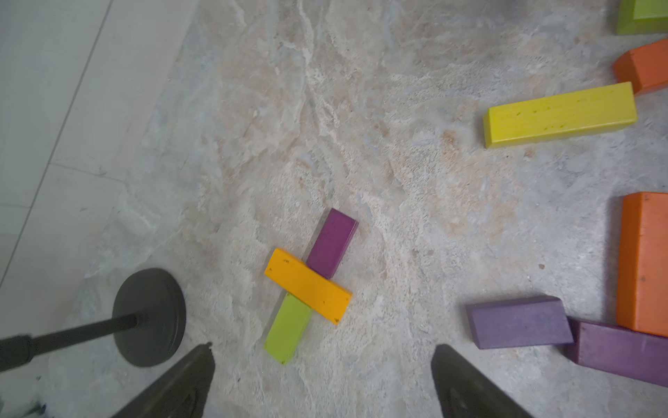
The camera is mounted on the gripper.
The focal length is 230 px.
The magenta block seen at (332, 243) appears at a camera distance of 9 inches.
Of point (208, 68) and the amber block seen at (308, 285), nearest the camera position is the amber block seen at (308, 285).
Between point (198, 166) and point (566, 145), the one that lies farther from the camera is point (198, 166).
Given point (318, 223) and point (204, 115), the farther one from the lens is point (204, 115).
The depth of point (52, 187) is 13 inches.
